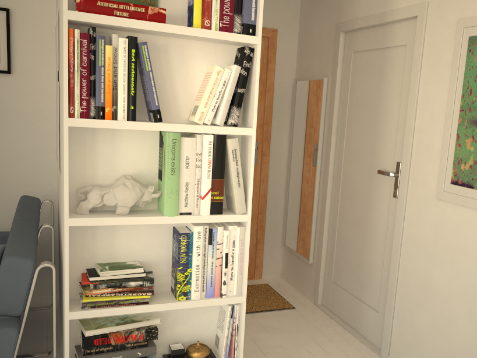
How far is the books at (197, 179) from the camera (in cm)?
214.7
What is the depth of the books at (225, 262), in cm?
224.1
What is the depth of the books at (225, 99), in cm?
212.7
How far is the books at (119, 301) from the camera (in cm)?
206.4
